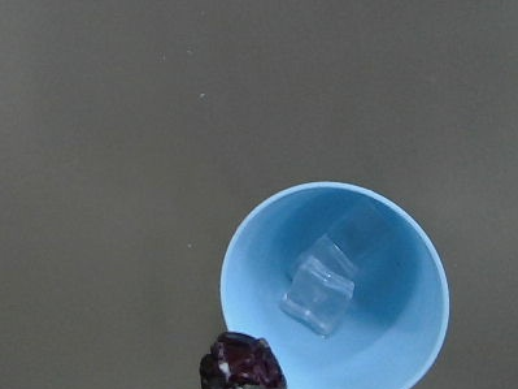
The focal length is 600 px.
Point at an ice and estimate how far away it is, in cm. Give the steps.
Position in the image: (320, 297)
Edge pixels: (303, 322), (335, 262)
Span in the image = √((335 − 303)² + (322 − 262)²) = 68 px
Actual span ≈ 3.1 cm
Distance from the camera = focal length × actual span / span in the image = 600 × 3.1 / 68 = 27.4 cm
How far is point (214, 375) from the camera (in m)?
0.16
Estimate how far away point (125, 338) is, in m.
0.31
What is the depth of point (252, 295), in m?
0.23
